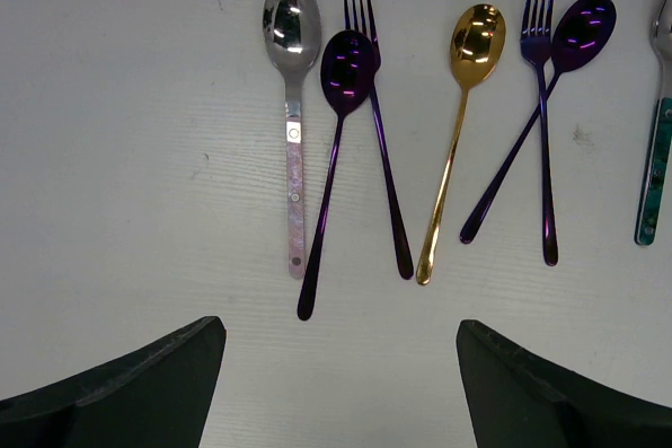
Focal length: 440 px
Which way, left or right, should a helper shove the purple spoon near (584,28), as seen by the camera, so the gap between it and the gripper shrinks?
left

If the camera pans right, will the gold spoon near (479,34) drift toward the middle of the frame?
yes

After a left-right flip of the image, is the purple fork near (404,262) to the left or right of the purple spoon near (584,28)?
right

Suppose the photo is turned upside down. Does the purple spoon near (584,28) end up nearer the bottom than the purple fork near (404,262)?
yes

